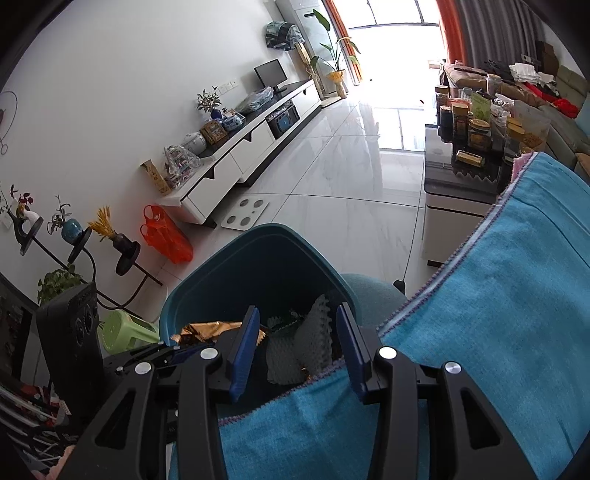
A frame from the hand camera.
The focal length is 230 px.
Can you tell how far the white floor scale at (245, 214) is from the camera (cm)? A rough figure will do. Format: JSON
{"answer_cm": 142}
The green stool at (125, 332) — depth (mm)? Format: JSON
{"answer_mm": 833}
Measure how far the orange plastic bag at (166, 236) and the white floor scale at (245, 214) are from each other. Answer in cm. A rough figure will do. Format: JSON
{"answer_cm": 53}
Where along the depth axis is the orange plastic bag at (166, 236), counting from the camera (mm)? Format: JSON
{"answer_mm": 1221}
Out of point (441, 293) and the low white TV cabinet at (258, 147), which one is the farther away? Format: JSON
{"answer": "low white TV cabinet at (258, 147)"}
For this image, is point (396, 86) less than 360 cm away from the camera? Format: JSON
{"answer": true}
